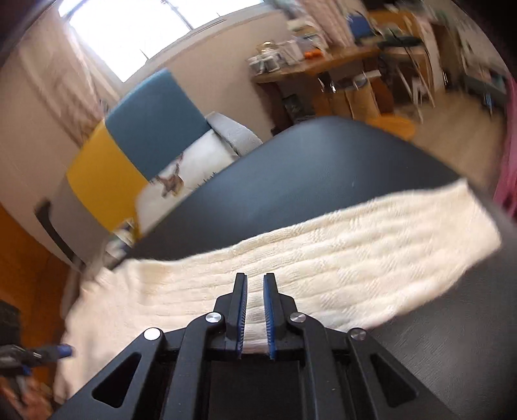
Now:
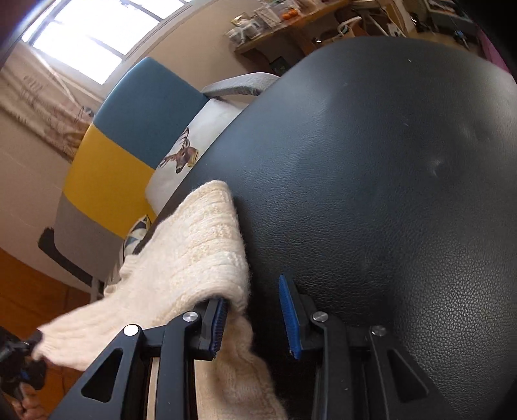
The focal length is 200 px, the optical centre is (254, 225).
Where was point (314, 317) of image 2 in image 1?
on the gripper
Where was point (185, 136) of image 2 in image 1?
[177, 163]
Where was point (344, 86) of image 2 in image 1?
[271, 209]
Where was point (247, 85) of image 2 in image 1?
[231, 140]
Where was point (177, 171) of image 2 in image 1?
[162, 195]
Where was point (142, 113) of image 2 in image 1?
[148, 126]
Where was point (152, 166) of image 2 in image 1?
[146, 177]
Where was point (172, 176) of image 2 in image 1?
[158, 198]
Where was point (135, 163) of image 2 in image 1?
[132, 170]
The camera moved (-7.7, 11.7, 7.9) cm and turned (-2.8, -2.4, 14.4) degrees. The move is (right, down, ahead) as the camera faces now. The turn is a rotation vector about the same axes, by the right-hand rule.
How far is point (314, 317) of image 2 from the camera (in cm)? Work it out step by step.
Match in image 1: it moves with the camera, so can't triangulate
Estimated depth ~ 7.5 cm
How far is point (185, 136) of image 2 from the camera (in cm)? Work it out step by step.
Match in image 1: (177, 163)
Lens distortion: too large to triangulate
Estimated depth ~ 61.9 cm
